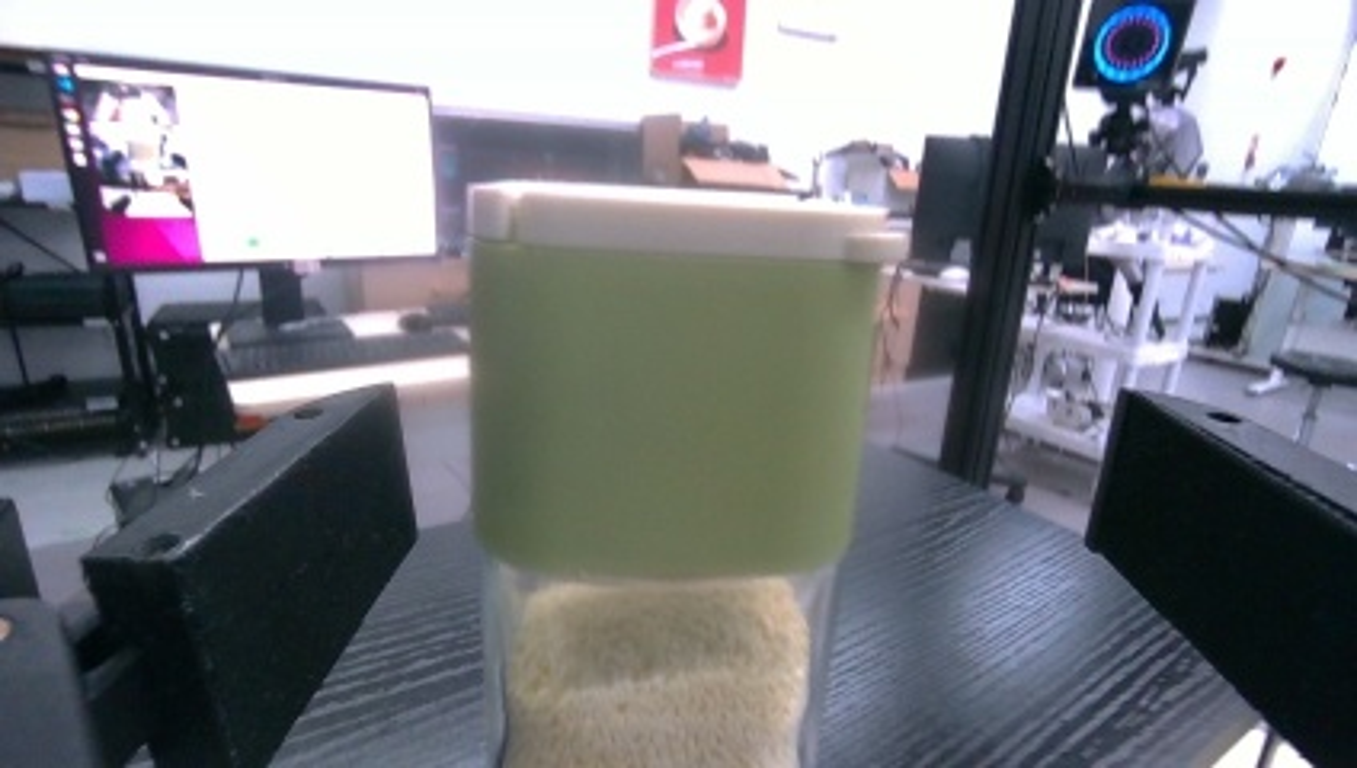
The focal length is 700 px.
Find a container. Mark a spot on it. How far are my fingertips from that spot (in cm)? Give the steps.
Where the fingertips would meet: at (742, 424), depth ≈ 11.2 cm
Container: at (670, 302), depth ≈ 8.8 cm
Ahead = object depth − fingertip depth = 8.8 − 11.2 = -2.4 cm
Right of the fingertips ≈ -1.1 cm
Down from the fingertips ≈ -1.7 cm
Distance = √(ahead² + right² + down²) = √((-2.4)² + (-1.1)² + (-1.7)²) = 3.1 cm
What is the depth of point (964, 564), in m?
0.661
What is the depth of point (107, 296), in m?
2.138
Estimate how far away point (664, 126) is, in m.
2.734
